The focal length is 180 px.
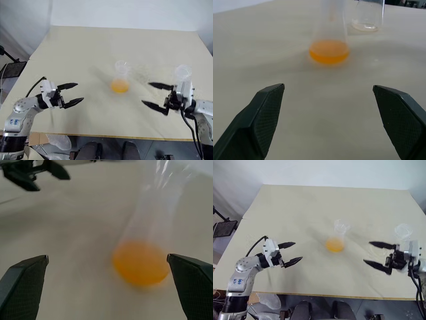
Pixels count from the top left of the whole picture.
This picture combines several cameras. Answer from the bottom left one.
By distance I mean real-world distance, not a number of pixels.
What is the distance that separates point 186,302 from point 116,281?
15.5cm

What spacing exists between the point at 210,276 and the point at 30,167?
32.6 cm

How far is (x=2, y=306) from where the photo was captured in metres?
0.05

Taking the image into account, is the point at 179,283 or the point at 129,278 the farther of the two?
the point at 129,278

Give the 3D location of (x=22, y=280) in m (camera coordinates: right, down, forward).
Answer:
(-0.033, 0.016, 0.066)

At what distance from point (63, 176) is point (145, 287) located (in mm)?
237

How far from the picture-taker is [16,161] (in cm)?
28.7

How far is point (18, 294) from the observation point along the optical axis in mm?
63

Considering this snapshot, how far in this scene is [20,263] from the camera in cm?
7.8

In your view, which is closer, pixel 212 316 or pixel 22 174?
pixel 212 316

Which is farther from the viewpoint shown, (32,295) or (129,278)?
(129,278)

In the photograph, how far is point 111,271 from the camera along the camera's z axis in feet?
0.81

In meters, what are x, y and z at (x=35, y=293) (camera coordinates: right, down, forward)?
(-0.033, 0.025, 0.079)

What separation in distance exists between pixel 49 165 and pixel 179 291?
31.3cm

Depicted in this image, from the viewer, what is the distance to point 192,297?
0.08 m

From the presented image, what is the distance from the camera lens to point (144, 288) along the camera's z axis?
0.22 m

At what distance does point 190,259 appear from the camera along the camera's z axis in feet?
0.28
